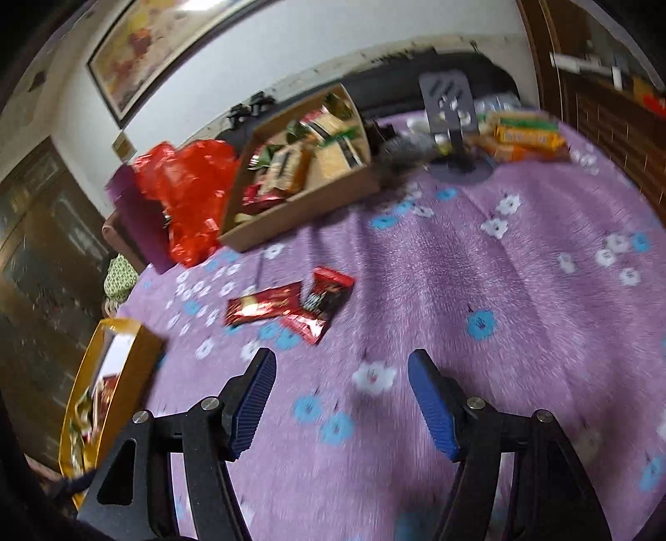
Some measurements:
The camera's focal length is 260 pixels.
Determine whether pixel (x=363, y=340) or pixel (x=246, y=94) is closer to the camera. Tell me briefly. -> pixel (x=363, y=340)
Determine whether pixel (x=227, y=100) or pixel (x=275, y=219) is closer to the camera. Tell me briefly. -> pixel (x=275, y=219)
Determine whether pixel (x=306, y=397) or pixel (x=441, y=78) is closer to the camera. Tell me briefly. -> pixel (x=306, y=397)
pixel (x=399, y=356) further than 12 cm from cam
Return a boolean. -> true
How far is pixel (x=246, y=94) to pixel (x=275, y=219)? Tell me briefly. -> The distance is about 161.2 cm.
